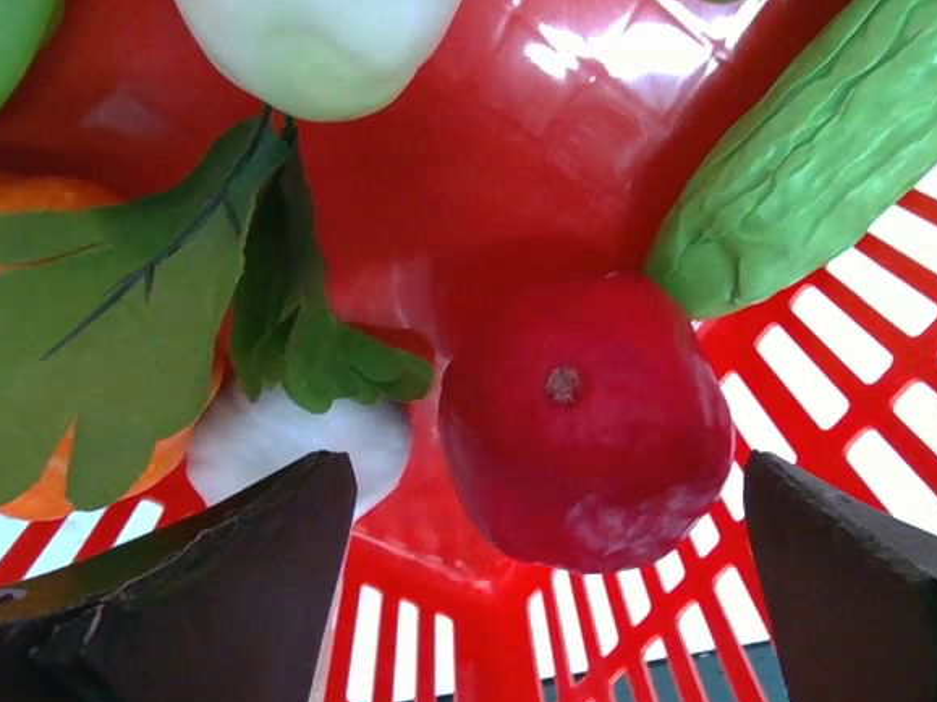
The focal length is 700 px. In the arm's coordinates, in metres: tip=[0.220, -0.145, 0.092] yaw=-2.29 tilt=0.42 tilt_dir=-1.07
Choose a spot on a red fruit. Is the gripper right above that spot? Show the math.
Red fruit: at (576, 422)
Where the gripper would land: (541, 467)
Offset right in the image ≈ 0.008 m
Offset up in the image ≈ 0.011 m
Image right, in the arm's axes = (cos(yaw), sin(yaw)) = (cos(-2.29), sin(-2.29)) = (-0.659, -0.752)
Image up, in the arm's axes = (-sin(yaw), cos(yaw)) = (0.752, -0.659)
Move = offset right × image right + offset up × image up = 0.008 × (-0.659, -0.752) + 0.011 × (0.752, -0.659) = (0.003, -0.013) m
New position = tip + move = (0.220, -0.145) + (0.003, -0.013) = (0.223, -0.158) m
Length of the move = √(0.003² + (-0.013)²) = 0.013 m
Lined up (within 0.02 m)? 0.013 < 0.02, so yes
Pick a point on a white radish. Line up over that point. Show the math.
White radish: at (319, 42)
Where the gripper would land: (541, 467)
Offset right in the image ≈ -0.036 m
Offset up in the image ≈ 0.082 m
Image right, in the arm's axes = (cos(yaw), sin(yaw)) = (cos(-2.29), sin(-2.29)) = (-0.659, -0.752)
Image up, in the arm's axes = (-sin(yaw), cos(yaw)) = (0.752, -0.659)
Move = offset right × image right + offset up × image up = -0.036 × (-0.659, -0.752) + 0.082 × (0.752, -0.659) = (0.085, -0.027) m
New position = tip + move = (0.220, -0.145) + (0.085, -0.027) = (0.305, -0.172) m
Length of the move = √(0.085² + (-0.027)²) = 0.089 m
Lined up to begin with (within 0.02 m)? 0.089 ≥ 0.02, so no
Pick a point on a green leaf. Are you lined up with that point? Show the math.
Green leaf: at (99, 325)
Where the gripper would land: (541, 467)
Offset right in the image ≈ -0.083 m
Offset up in the image ≈ 0.035 m
Image right, in the arm's axes = (cos(yaw), sin(yaw)) = (cos(-2.29), sin(-2.29)) = (-0.659, -0.752)
Image up, in the arm's axes = (-sin(yaw), cos(yaw)) = (0.752, -0.659)
Move = offset right × image right + offset up × image up = -0.083 × (-0.659, -0.752) + 0.035 × (0.752, -0.659) = (0.081, 0.039) m
New position = tip + move = (0.220, -0.145) + (0.081, 0.039) = (0.301, -0.106) m
Length of the move = √(0.081² + 0.039²) = 0.090 m
Lined up (within 0.02 m)? 0.090 ≥ 0.02, so no
